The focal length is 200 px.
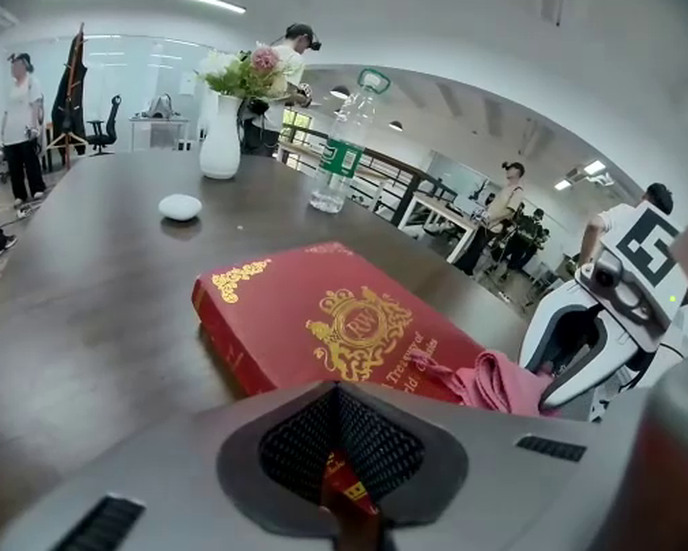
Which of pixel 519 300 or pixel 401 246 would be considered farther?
pixel 519 300

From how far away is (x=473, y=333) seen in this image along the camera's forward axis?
0.297 m

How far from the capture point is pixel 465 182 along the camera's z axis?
4.313m

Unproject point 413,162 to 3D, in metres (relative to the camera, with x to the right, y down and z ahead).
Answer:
(1.708, -2.753, 4.553)

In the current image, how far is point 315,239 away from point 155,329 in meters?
0.273

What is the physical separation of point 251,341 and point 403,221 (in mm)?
2578

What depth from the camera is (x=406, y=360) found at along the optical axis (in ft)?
0.481

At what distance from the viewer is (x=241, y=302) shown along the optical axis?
13.2 centimetres

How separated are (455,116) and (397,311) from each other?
579.4 centimetres

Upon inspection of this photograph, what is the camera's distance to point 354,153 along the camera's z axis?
41.8cm

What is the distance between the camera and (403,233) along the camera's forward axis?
1.899 ft

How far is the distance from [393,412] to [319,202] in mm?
479

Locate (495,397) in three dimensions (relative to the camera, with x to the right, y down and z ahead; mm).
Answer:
(106, 84, 112)

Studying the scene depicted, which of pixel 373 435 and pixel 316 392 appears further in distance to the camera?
pixel 316 392

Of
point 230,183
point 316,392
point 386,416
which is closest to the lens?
point 386,416

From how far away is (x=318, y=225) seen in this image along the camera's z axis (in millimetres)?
410

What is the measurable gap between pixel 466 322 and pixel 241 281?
0.342 meters

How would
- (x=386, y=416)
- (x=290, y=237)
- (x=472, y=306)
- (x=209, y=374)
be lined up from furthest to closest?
(x=472, y=306)
(x=290, y=237)
(x=209, y=374)
(x=386, y=416)

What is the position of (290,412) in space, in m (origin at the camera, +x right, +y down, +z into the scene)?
(-0.020, 0.053, 0.069)

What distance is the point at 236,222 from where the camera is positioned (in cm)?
30.9

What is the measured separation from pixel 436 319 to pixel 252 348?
0.172m

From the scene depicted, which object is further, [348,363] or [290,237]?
[290,237]

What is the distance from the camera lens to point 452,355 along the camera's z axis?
165 mm
